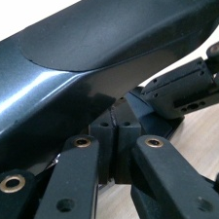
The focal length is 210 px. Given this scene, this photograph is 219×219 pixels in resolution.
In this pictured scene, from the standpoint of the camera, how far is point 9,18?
0.247 metres

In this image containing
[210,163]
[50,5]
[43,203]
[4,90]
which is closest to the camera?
[43,203]

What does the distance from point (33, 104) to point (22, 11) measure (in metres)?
0.246

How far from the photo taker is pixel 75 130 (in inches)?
3.14

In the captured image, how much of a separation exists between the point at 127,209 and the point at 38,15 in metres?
0.246

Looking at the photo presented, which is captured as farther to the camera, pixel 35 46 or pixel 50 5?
pixel 50 5

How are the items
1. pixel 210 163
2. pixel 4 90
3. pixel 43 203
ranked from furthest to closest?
pixel 210 163, pixel 4 90, pixel 43 203

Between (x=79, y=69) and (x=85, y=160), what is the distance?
1.23 inches

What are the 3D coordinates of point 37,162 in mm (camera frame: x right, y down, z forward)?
(-26, 19, 75)

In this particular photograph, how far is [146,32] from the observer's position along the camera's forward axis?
80 millimetres

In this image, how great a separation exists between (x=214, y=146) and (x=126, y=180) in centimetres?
9.5

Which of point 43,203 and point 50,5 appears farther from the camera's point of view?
point 50,5

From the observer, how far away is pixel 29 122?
6.8cm

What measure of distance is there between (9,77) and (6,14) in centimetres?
23.1

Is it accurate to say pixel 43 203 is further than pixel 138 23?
No

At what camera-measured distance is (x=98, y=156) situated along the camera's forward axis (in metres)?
0.075

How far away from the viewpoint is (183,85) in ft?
0.438

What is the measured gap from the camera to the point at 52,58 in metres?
0.076

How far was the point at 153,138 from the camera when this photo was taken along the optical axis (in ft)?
0.270

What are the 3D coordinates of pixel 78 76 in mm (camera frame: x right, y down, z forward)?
(-11, -12, 73)

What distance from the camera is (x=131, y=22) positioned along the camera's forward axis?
3.22 inches

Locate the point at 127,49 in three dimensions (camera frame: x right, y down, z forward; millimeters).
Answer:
(6, -22, 78)
